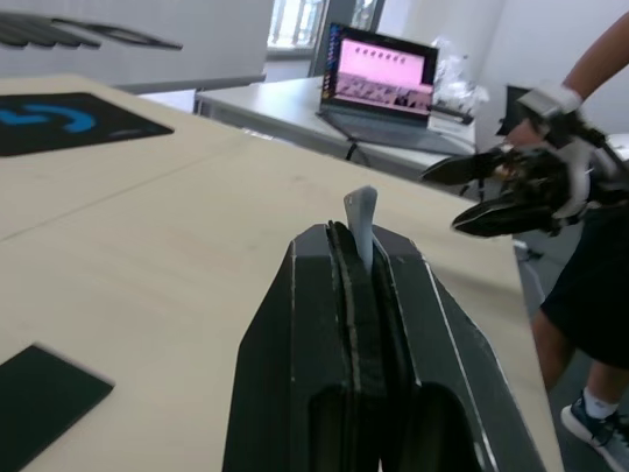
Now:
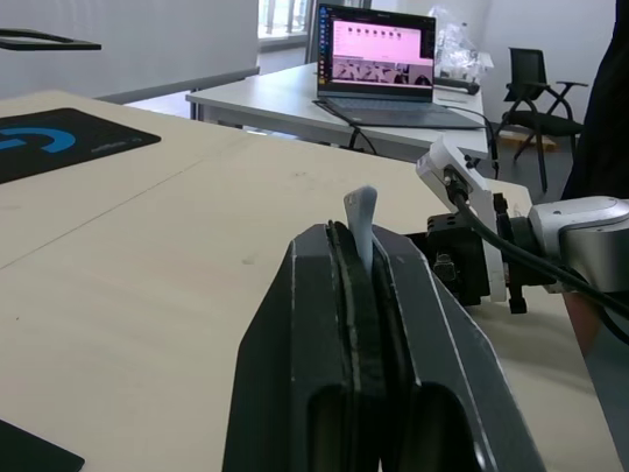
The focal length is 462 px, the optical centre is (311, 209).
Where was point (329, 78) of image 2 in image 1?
[332, 93]
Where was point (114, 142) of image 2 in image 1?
[130, 129]
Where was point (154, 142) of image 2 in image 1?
[167, 133]
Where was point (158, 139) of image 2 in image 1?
[172, 131]
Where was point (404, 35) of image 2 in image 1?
[408, 61]
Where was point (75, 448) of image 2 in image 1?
[104, 376]
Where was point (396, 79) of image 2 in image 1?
[396, 102]
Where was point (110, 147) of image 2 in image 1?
[126, 133]
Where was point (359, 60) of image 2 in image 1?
[363, 79]
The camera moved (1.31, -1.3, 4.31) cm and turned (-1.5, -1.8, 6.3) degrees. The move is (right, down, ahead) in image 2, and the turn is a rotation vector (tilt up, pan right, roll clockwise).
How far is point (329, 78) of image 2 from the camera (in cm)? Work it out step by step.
Match in image 1: (332, 93)
Lens distortion: small
Without the rotation = (332, 93) rotated by (1.5, 1.8, -6.3) degrees = (333, 77)
Shift in x = 333 − 329 = 4 px, too small to triangulate
Estimated depth ≈ 120.9 cm
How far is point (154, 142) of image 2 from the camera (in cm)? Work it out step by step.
Match in image 1: (167, 133)
Lens distortion: small
Without the rotation = (167, 133) rotated by (1.5, 1.8, -6.3) degrees = (174, 137)
Shift in x = 174 − 154 = 20 px
Pixels from centre = 174 − 311 = -137 px
Depth = (focal length × move right − pixels from centre × move ahead) / shift = (462 × 1.31 − (-137) × 4.31) / 20 = (605.22 − (-590.47)) / 20 = 1195.69 / 20 = 59.8 cm
